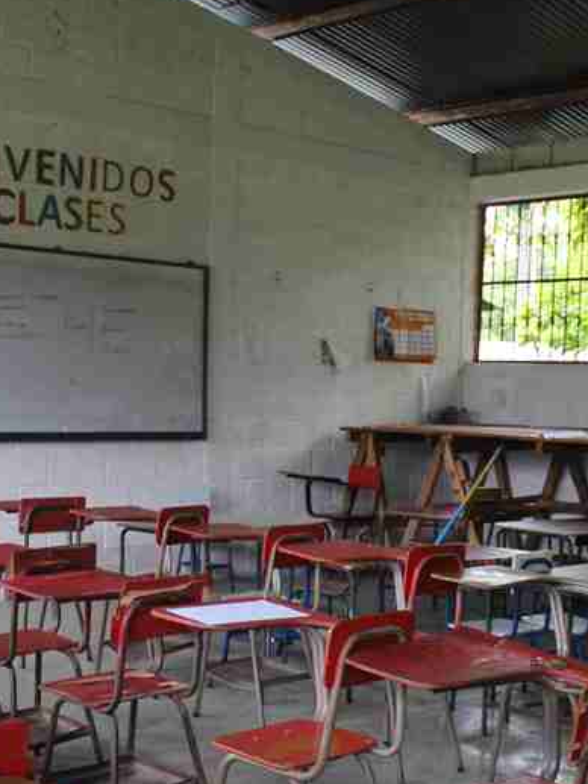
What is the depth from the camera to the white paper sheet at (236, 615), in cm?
354.3
